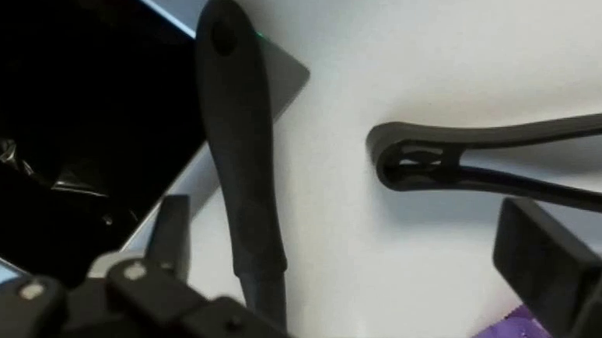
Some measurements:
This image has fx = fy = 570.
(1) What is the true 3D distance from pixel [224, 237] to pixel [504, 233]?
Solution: I get 15.1cm.
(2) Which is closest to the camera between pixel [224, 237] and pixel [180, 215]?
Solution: Pixel [180, 215].
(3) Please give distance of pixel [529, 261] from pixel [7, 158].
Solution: roughly 22.2cm
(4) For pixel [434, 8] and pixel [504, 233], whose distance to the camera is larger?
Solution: Pixel [434, 8], it's more distant.
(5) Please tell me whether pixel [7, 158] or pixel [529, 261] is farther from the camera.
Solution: Pixel [7, 158] lies farther out.
